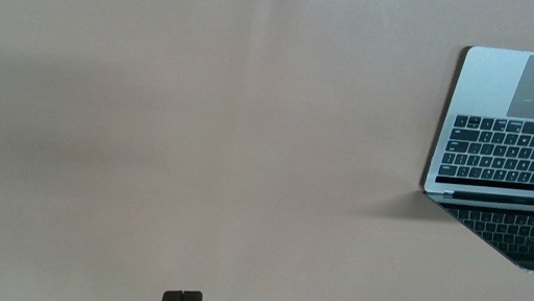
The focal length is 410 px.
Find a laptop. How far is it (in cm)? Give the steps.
Position in the image: (482, 169)
Opposite edges: (480, 47), (480, 237)
Span in the image = 237 - 47 = 190 px
Physical span ≈ 24.6 cm
Distance = focal length * physical span / span in the image = 410 * 24.6 / 190 = 53.1 cm
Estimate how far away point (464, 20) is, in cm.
51.4
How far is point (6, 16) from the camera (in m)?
0.504
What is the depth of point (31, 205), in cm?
60.2
